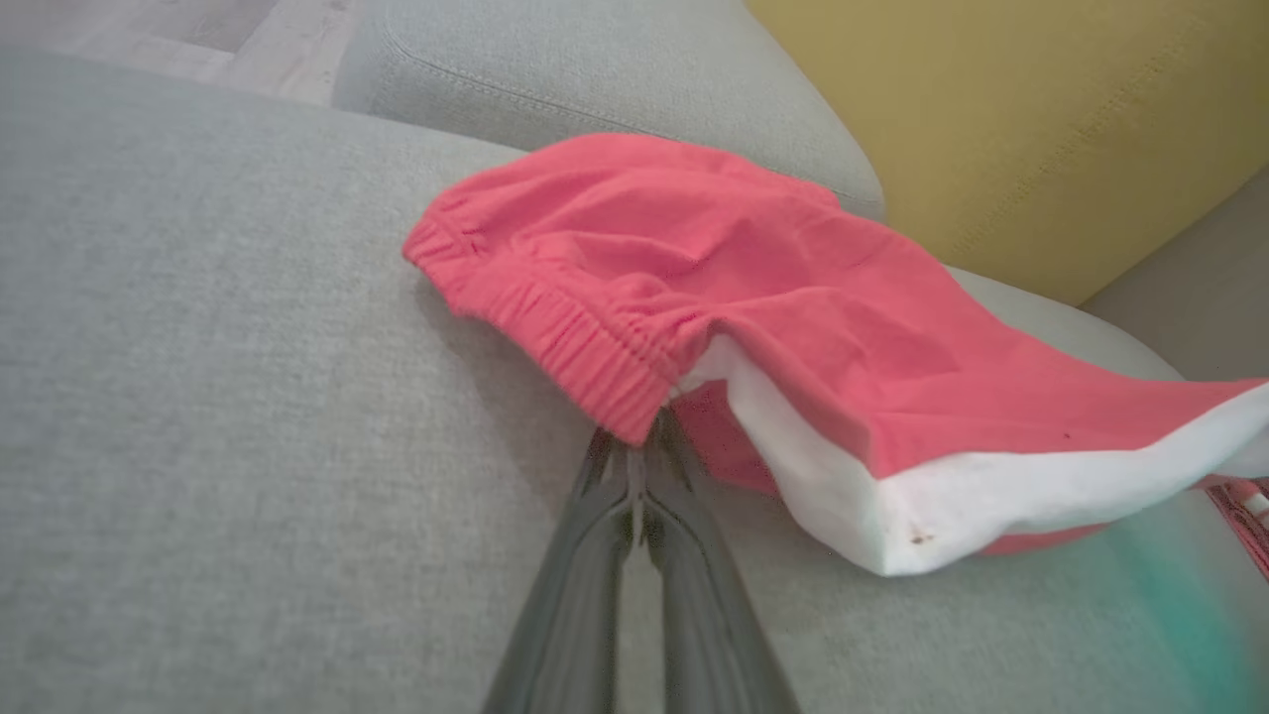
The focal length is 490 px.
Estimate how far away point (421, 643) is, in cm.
9.8
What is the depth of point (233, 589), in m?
0.09
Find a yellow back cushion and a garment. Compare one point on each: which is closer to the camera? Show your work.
Yellow back cushion: pixel (1055, 120), depth ≈ 44.3 cm
Garment: pixel (676, 271), depth ≈ 15.7 cm
Depths: 15.7 < 44.3
Closer to the camera: garment
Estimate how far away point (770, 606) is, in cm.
13.0
